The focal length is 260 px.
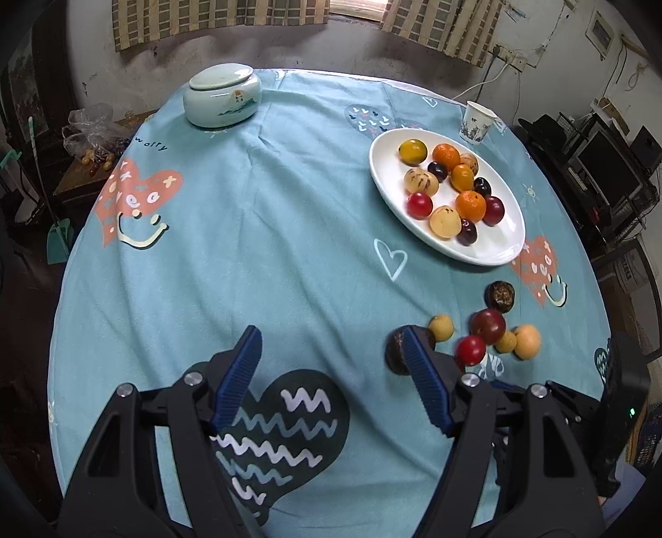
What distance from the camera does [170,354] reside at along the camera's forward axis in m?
0.177

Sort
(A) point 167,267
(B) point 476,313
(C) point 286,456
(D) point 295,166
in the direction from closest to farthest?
(C) point 286,456, (A) point 167,267, (B) point 476,313, (D) point 295,166

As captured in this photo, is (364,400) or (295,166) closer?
(364,400)

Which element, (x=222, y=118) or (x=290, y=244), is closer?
(x=290, y=244)

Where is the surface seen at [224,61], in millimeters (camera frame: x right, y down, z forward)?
(-442, -831, 732)

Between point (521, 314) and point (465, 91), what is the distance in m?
1.031

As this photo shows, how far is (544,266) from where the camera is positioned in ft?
1.002

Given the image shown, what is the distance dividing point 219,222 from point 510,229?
1.287 feet

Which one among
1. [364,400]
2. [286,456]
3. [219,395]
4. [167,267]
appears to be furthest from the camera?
[167,267]

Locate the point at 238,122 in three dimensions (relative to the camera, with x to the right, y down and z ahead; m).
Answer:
(-0.152, -0.230, 0.354)

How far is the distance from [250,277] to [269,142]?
210 mm

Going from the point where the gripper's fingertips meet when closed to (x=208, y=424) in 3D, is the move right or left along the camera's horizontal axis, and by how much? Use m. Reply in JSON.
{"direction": "left", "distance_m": 0.037}

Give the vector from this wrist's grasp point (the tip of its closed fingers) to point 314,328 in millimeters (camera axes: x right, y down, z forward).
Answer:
(-14, 23, 86)

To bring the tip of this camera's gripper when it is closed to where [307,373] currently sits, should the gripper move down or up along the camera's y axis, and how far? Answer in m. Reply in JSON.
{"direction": "down", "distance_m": 0.058}

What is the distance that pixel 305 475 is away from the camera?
15.1cm

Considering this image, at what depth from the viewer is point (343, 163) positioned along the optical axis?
0.331m

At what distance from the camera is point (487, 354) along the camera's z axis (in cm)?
22.9

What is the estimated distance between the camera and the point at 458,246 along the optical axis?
0.930 ft

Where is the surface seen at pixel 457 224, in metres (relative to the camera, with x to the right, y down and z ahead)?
(0.141, -0.043, 0.258)

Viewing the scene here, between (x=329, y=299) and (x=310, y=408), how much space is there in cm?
10.0

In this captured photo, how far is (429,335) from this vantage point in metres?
0.213

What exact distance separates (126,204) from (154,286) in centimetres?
11.9

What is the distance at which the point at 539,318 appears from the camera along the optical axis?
261mm

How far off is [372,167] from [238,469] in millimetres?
332

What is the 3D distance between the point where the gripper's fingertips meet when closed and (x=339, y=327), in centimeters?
9.4

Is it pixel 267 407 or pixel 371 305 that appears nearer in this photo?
pixel 267 407

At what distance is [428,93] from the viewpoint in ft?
1.711
